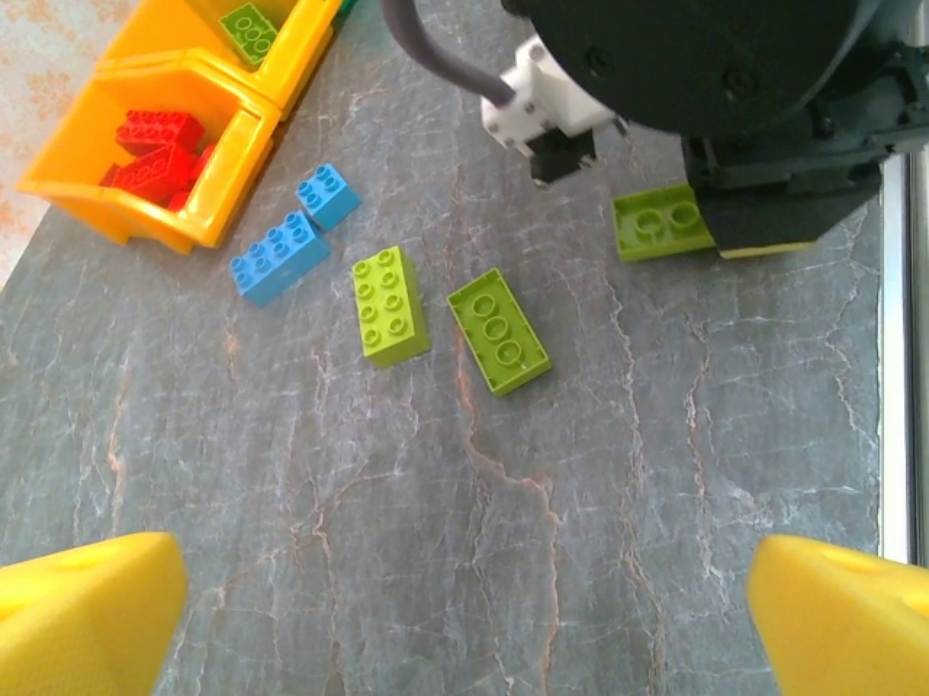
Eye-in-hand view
Say the blue lego at pixel (276, 261) is blown rightward. Does it drift toward the edge or the middle of the image?
=> the middle
If a crop box centered on the blue lego at pixel (276, 261) were slid until it was centered on the lime green brick at pixel (511, 355), would it slide left or right?
=> right
